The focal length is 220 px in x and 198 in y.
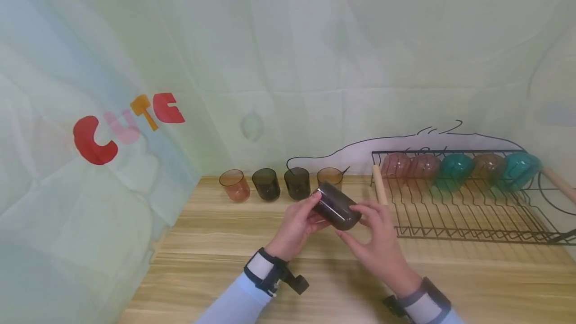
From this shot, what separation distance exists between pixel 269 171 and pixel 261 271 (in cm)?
32.2

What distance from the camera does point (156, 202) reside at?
0.581 meters

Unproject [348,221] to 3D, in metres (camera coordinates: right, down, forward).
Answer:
(0.101, 0.128, 0.432)

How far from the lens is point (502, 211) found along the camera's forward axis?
55.2 centimetres

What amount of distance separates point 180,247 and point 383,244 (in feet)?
1.712

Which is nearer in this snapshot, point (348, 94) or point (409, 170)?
point (348, 94)

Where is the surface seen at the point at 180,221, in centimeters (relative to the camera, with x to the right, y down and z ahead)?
(-34.5, 19.5, 65.0)

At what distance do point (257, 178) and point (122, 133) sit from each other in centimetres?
33.0

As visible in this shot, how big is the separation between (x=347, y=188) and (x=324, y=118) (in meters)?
0.272

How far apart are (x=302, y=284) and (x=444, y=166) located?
1.628 feet

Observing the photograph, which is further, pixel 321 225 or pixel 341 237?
pixel 321 225

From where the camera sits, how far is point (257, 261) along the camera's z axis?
380 millimetres

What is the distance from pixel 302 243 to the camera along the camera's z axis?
425mm

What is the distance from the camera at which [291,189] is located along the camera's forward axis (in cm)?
64.6

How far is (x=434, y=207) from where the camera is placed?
0.576m

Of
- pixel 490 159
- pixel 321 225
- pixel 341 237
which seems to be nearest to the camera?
pixel 341 237

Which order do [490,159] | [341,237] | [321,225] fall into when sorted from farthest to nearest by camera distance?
[490,159] → [321,225] → [341,237]

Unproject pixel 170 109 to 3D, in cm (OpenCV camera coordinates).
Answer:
(-34.0, -15.7, 59.4)

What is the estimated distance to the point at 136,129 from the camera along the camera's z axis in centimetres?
51.3

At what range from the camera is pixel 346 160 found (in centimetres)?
68.3

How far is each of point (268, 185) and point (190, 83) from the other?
1.182ft

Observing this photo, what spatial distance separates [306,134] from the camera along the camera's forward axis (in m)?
0.621

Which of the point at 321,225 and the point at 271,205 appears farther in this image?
the point at 271,205
